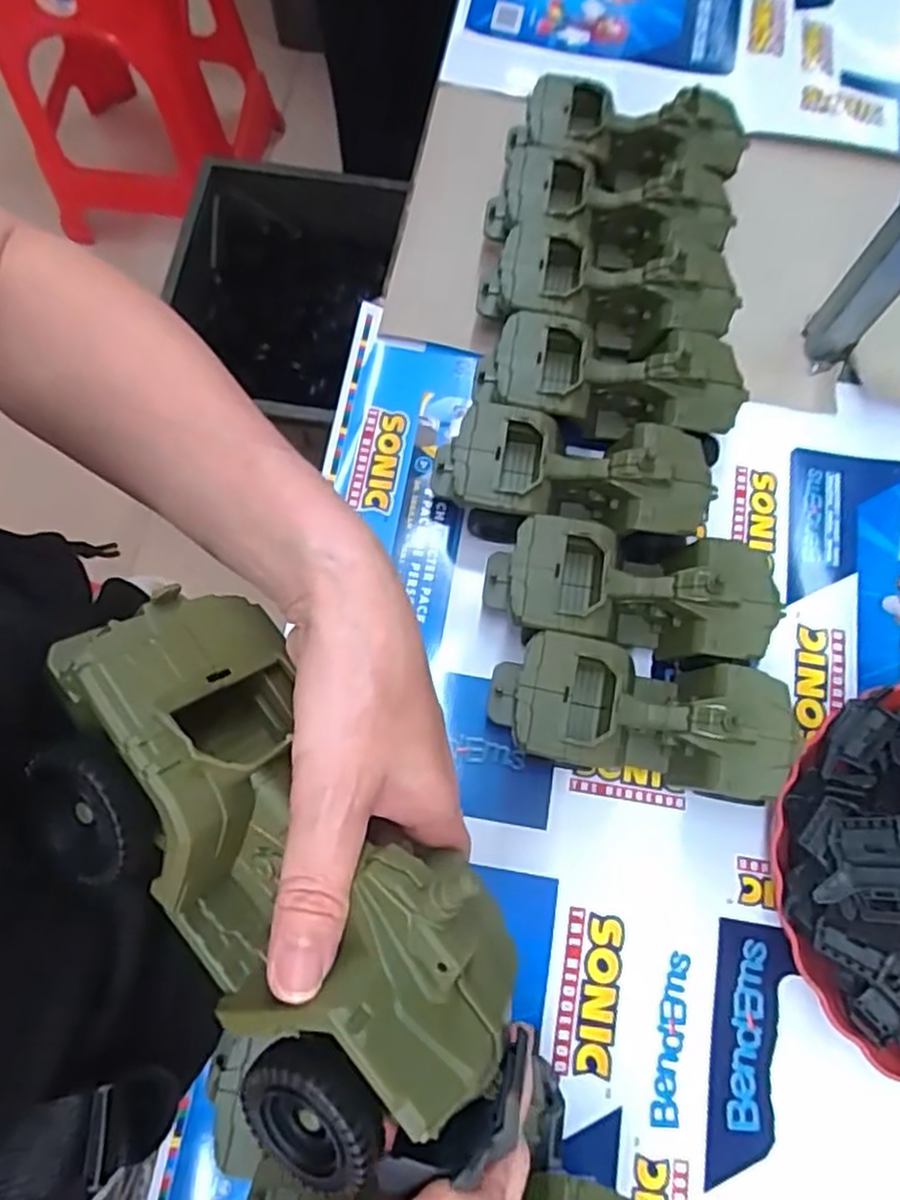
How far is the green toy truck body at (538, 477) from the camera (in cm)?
50.7
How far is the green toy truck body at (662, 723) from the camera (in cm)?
47.1
